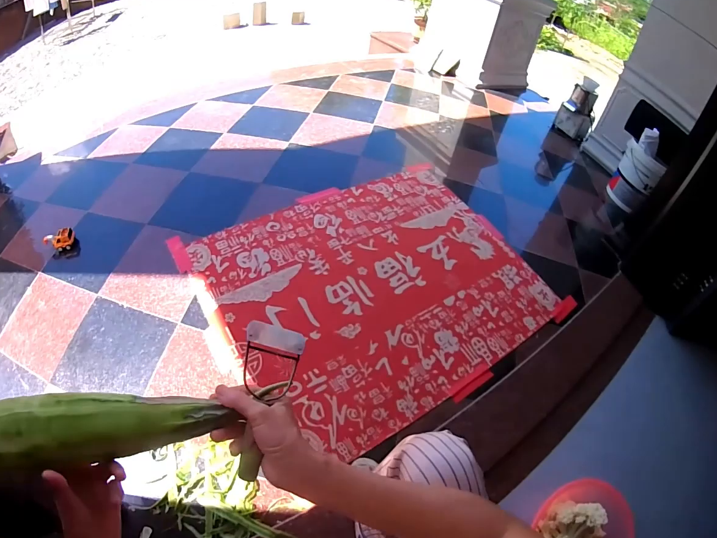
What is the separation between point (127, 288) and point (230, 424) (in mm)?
845

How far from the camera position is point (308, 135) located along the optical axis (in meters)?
1.617

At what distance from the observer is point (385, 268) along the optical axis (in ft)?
3.776

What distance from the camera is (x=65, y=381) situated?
0.727m

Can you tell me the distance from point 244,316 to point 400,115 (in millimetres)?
1453

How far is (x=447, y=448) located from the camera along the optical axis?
0.360 m

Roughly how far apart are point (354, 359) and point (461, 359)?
0.298 meters

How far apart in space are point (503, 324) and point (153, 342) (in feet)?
3.300

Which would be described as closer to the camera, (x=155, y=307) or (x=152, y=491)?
(x=152, y=491)

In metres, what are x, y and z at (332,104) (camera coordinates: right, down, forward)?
(-0.141, -0.898, 1.912)

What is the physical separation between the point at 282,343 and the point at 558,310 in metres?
1.106

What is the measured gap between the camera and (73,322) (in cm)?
84.9

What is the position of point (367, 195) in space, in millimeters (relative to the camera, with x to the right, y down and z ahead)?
(33, -274, 1386)

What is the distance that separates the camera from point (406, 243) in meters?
1.251

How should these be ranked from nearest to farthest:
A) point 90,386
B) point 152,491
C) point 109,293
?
1. point 152,491
2. point 90,386
3. point 109,293

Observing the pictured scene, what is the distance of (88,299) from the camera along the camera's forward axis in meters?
0.899

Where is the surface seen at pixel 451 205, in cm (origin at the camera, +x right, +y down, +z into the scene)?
(36.7, -25.1, 144.4)

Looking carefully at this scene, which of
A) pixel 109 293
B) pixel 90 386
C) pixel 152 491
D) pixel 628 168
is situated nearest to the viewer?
pixel 152 491

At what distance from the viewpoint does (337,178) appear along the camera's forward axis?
4.670ft

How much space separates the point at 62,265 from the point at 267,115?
1.181 meters

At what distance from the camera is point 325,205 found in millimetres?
1306

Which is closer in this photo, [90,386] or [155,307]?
[90,386]
